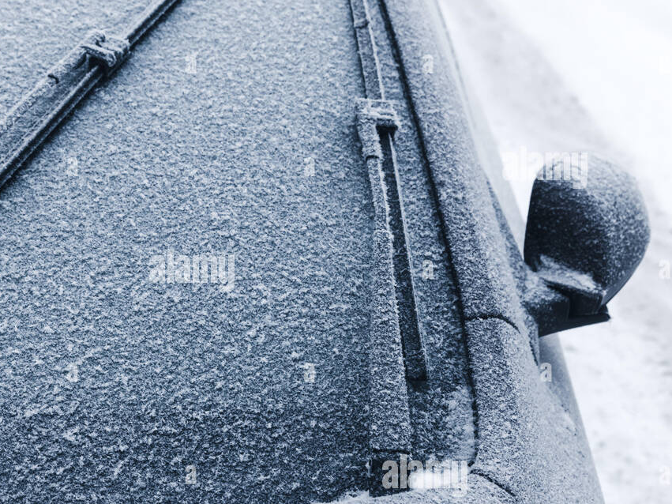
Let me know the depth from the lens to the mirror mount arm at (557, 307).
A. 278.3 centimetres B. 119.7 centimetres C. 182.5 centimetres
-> B
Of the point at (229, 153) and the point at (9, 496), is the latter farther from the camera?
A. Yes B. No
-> B
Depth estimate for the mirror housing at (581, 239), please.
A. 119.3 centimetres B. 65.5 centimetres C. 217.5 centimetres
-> A
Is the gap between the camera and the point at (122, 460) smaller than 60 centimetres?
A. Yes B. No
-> B
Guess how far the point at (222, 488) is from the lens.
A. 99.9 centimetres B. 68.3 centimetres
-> A
